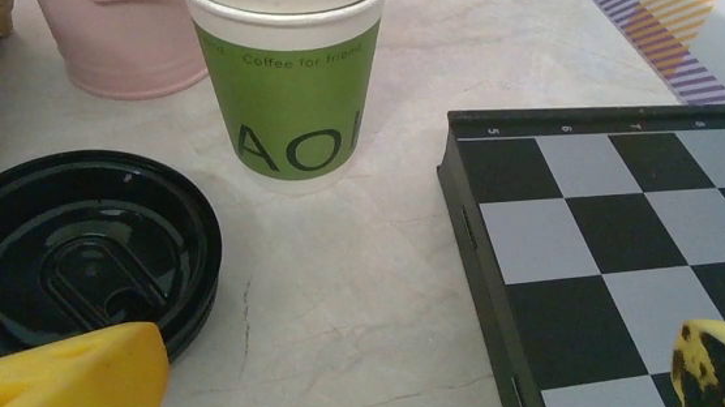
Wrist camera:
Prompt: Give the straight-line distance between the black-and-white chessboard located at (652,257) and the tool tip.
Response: It measures 15.3 centimeters.

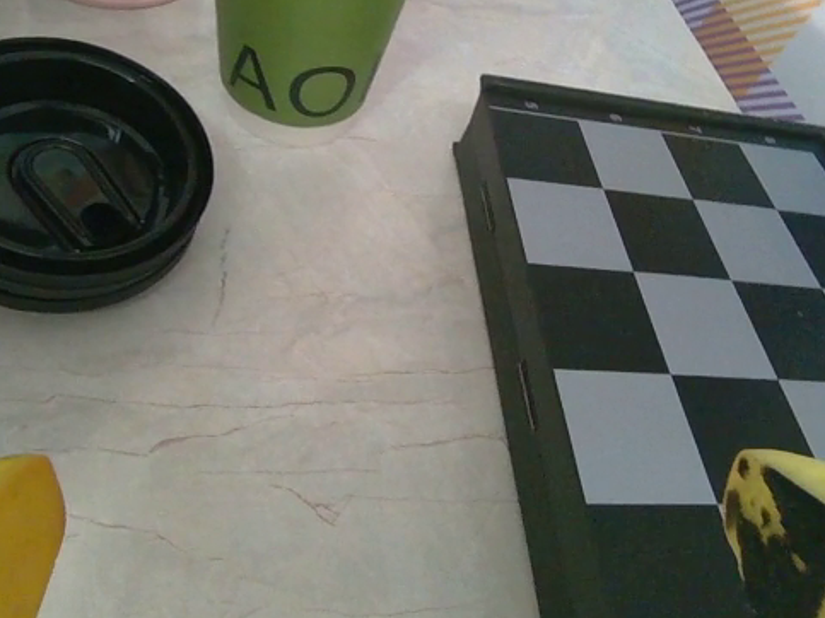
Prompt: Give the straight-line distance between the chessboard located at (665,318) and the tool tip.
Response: It measures 16.0 centimeters.

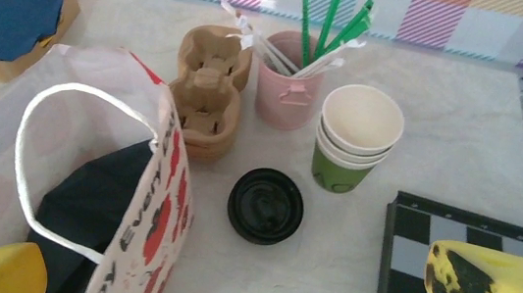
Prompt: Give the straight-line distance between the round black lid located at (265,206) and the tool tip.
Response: It measures 39.8 centimeters.

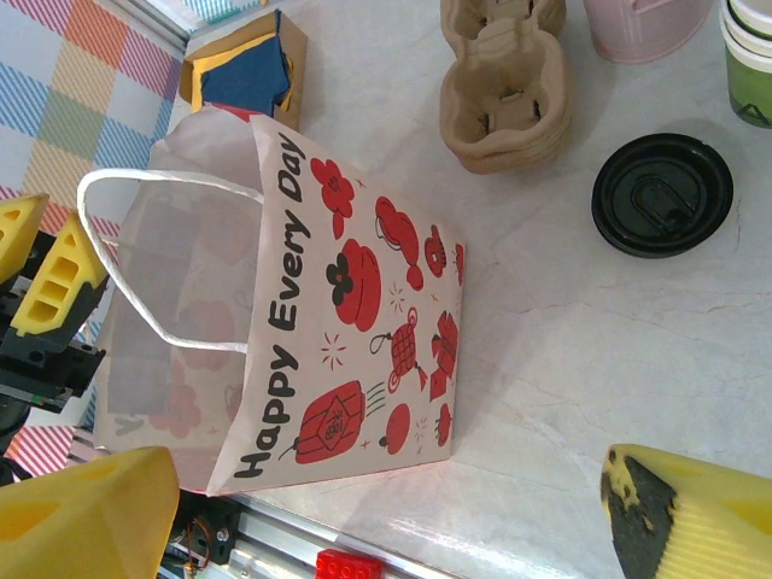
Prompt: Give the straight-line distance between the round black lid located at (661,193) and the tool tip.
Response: It measures 36.0 centimeters.

